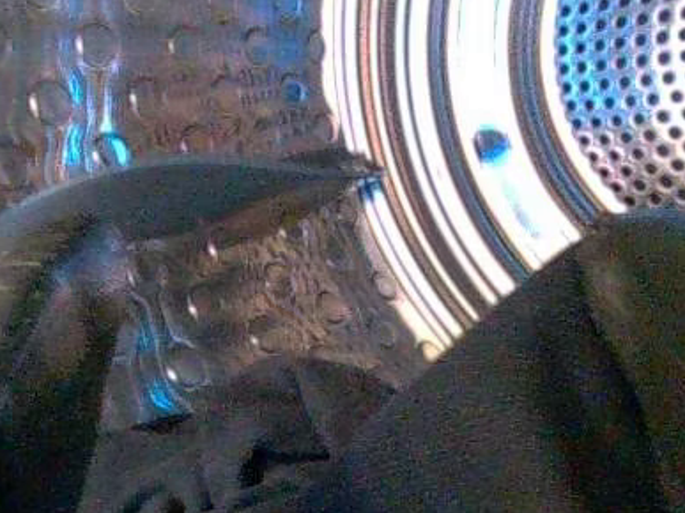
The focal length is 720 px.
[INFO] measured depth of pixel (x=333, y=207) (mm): 517
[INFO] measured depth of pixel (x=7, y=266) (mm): 72
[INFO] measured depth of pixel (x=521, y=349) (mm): 96
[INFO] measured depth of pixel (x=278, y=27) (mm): 480
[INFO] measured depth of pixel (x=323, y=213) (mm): 509
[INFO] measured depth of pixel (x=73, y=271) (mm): 77
